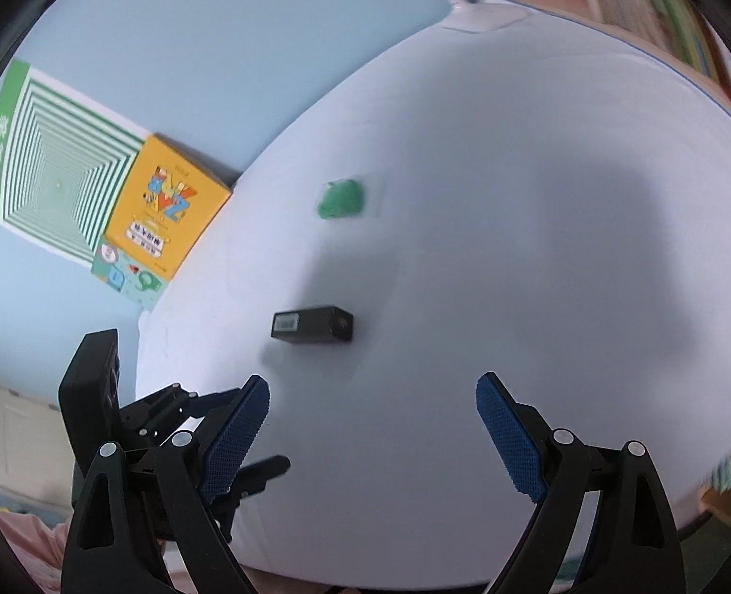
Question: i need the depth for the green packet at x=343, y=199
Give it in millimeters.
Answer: Roughly 286 millimeters.

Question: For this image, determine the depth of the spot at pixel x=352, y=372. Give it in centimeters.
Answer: 22.4 centimeters or so.

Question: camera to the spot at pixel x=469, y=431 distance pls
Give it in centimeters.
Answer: The camera is 15.7 centimeters from the spot at pixel x=469, y=431.

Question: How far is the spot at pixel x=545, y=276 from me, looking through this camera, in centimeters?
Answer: Roughly 15.8 centimeters from the viewpoint.

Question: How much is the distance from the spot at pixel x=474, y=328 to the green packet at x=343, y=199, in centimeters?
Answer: About 18.7 centimeters.

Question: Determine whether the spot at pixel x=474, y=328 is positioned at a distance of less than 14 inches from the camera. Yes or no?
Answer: yes

